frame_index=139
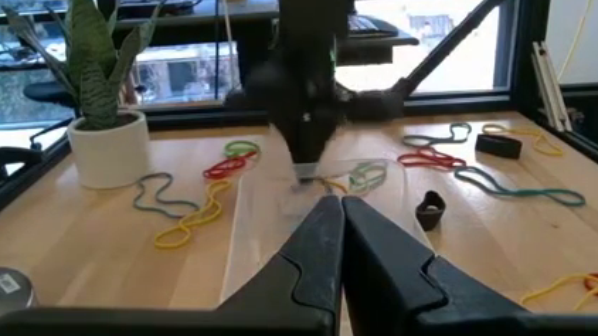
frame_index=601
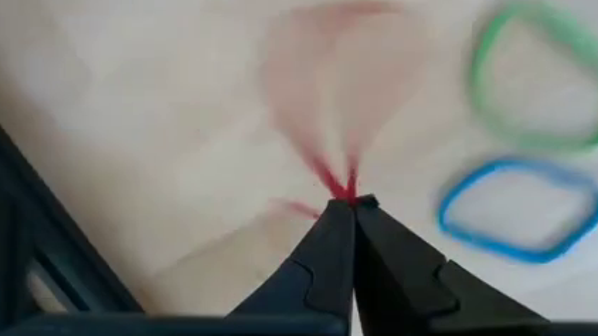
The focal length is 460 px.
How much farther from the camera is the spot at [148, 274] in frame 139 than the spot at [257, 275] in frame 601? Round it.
0.17 m
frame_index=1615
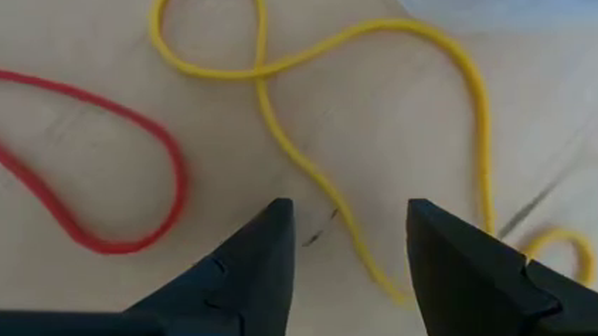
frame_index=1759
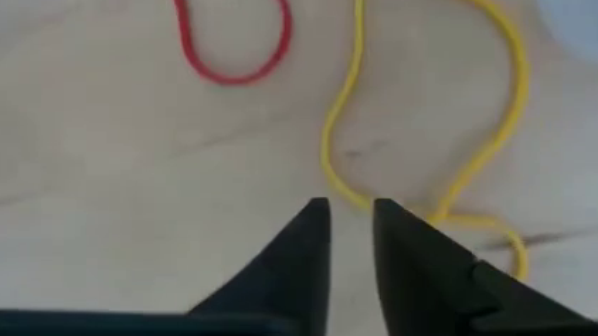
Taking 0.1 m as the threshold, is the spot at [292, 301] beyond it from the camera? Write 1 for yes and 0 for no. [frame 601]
0
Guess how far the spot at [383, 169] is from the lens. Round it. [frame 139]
approx. 0.58 m
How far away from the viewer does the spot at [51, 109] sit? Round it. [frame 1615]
approx. 0.09 m
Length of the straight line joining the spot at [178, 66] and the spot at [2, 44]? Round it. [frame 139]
approx. 0.90 m
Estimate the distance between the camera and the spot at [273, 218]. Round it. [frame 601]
approx. 0.23 m
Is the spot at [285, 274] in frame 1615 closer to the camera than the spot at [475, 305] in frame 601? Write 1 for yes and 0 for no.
0
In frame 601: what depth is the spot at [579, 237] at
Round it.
approx. 0.21 m
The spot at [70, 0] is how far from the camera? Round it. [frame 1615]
approx. 0.09 m
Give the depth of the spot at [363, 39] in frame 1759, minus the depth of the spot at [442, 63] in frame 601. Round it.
-0.07 m
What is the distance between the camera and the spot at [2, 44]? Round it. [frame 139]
approx. 1.60 m
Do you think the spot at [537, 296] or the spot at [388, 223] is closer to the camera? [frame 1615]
the spot at [537, 296]
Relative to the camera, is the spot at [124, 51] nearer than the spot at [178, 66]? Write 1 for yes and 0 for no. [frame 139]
1
